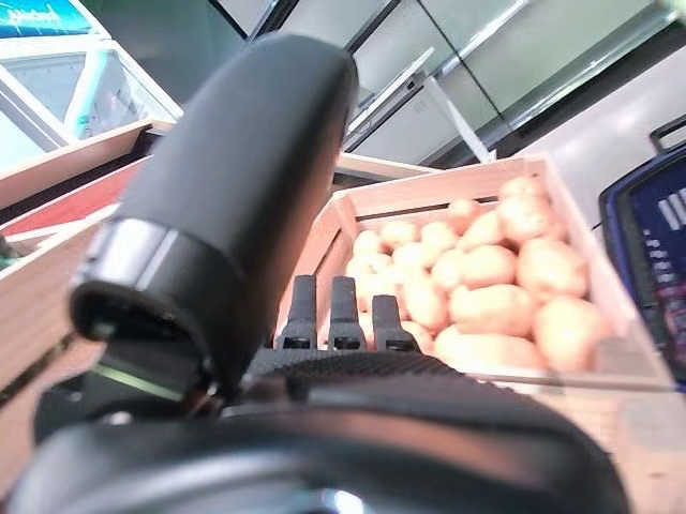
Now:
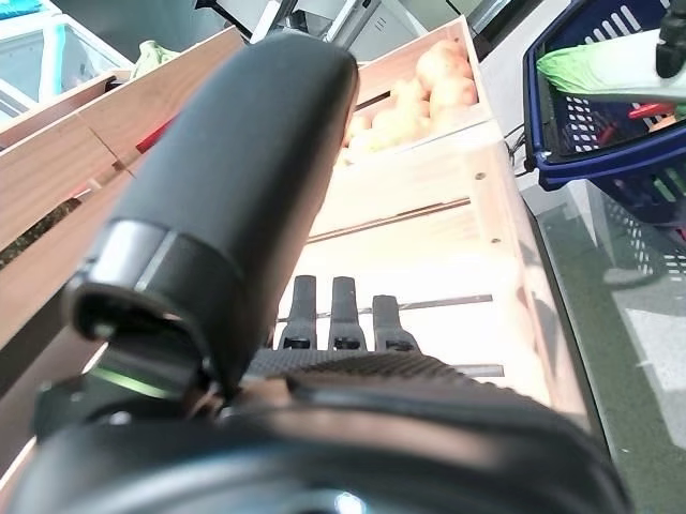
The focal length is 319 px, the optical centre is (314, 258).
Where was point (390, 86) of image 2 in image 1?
[447, 198]
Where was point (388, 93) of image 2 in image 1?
[443, 205]
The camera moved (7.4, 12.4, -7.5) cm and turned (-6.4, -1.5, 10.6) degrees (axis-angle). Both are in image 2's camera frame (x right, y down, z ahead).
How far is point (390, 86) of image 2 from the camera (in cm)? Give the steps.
In image 1: (447, 198)
Lens distortion: small
Without the rotation = (447, 198) rotated by (6.4, 1.5, -10.6) degrees = (444, 134)
Disparity in x = 444 - 390 = 54 px
Pixels from centre = 444 - 314 = 130 px
Depth = (focal length × move right - pixels from centre × move ahead) / disparity = (319 × 7.4 - 130 × (-7.5)) / 54 = (2360.6 - (-975)) / 54 = 3335.6 / 54 = 61.8 cm
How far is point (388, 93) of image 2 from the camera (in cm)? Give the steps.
In image 1: (443, 205)
Lens distortion: small
Without the rotation = (443, 205) rotated by (6.4, 1.5, -10.6) degrees = (441, 142)
Disparity in x = 441 - 388 = 53 px
Pixels from centre = 441 - 314 = 127 px
Depth = (focal length × move right - pixels from centre × move ahead) / disparity = (319 × 7.4 - 127 × (-7.5)) / 53 = (2360.6 - (-952.5)) / 53 = 3313.1 / 53 = 62.5 cm
